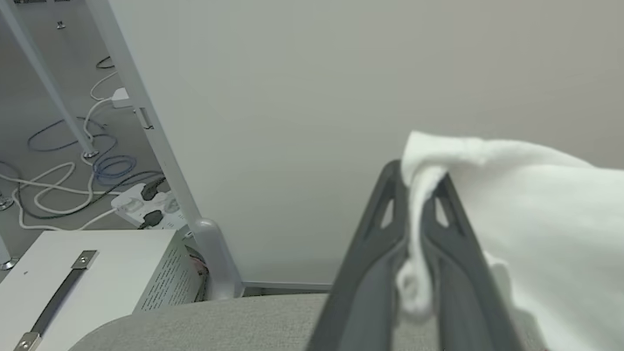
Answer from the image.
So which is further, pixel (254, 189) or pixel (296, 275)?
pixel (296, 275)
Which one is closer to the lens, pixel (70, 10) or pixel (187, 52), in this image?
pixel (187, 52)
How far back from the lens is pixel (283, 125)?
565 mm
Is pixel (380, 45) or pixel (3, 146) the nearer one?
pixel (380, 45)
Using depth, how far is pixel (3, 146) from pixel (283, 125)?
1322 mm
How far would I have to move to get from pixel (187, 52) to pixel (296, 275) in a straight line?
428 mm
